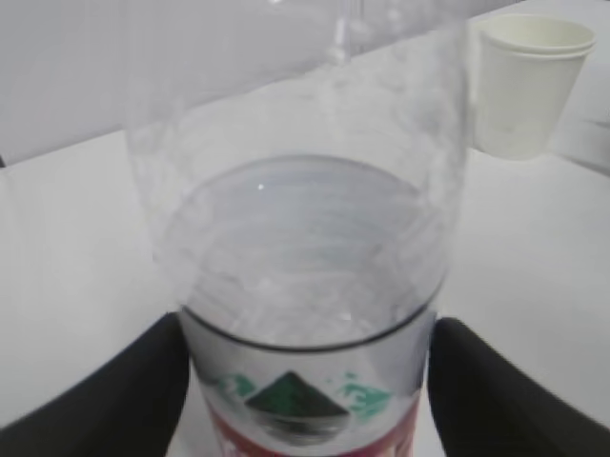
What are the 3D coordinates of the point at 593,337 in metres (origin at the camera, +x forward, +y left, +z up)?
(0.220, -0.134, -0.058)

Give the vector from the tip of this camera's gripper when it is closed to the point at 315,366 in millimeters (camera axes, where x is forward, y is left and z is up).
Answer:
(-38, 1, 5)

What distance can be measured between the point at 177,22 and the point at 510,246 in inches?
12.24

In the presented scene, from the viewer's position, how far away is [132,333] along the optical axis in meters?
0.230

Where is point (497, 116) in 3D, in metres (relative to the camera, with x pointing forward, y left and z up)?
(0.324, -0.132, 0.066)

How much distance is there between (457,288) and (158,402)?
7.28 inches

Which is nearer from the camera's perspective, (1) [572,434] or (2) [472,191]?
(1) [572,434]

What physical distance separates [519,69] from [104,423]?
0.992 feet

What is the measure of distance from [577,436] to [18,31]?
1.288ft

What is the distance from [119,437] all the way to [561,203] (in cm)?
30.1

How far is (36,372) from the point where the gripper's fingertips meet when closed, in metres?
0.160

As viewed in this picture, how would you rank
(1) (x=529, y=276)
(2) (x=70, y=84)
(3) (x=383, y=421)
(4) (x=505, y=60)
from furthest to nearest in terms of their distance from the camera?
(2) (x=70, y=84) > (4) (x=505, y=60) > (1) (x=529, y=276) > (3) (x=383, y=421)

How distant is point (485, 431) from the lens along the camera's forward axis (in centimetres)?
8.9

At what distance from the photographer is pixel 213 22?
1.334 ft

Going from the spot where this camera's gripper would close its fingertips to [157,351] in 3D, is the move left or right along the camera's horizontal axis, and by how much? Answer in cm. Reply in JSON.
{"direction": "left", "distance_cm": 3.2}

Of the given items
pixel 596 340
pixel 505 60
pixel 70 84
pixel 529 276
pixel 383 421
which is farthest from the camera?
pixel 70 84

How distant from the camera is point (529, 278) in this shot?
25.1 cm

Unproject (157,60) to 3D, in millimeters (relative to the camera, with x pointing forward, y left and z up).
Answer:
(398, 124, 129)

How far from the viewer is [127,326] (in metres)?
0.234

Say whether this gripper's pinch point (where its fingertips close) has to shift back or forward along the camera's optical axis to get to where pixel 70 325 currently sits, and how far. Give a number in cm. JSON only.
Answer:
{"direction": "forward", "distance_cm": 11.5}

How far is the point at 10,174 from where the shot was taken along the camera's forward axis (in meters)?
0.351

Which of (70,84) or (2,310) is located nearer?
(2,310)

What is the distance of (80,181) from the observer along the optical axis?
0.341m

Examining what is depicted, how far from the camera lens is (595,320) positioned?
22.8cm

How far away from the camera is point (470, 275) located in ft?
0.833

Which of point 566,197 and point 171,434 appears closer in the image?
point 171,434

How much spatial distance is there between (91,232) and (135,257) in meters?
0.042
